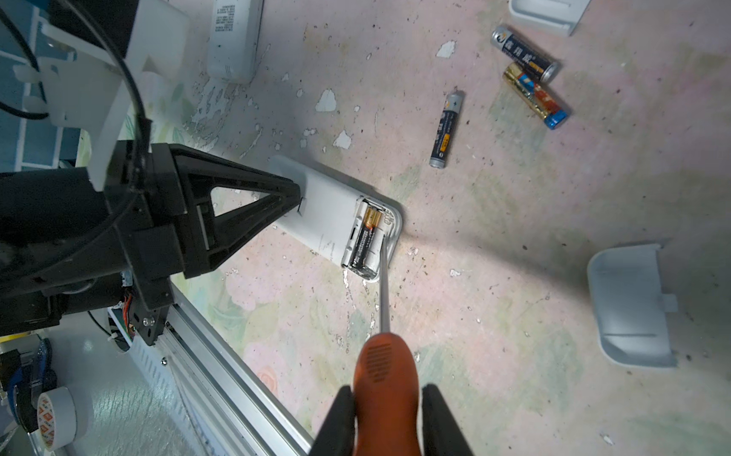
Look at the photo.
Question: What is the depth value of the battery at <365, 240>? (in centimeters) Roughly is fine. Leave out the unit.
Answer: 21

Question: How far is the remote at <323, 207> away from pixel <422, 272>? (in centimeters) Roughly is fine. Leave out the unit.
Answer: 9

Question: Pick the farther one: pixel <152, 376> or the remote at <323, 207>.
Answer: pixel <152, 376>

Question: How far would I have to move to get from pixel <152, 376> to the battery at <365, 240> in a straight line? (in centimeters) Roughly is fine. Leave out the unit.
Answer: 37

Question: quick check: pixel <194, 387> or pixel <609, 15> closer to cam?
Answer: pixel <609, 15>

